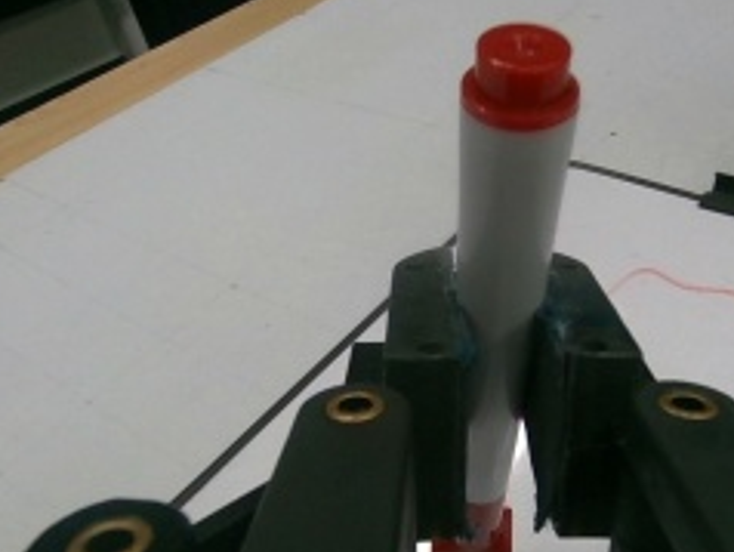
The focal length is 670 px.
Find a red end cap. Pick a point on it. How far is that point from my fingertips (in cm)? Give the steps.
Where the fingertips would meet: at (480, 323), depth ≈ 10.8 cm
Red end cap: at (519, 84), depth ≈ 6.9 cm
Forward = object depth − fingertip depth = 6.9 − 10.8 = -3.9 cm
Right of the fingertips ≈ 0.2 cm
Down from the fingertips ≈ -2.3 cm
Distance = √(forward² + right² + down²) = √((-3.9)² + 0.2² + (-2.3)²) = 4.5 cm
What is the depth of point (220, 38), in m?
0.41
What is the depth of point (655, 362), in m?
0.19
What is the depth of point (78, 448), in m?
0.19
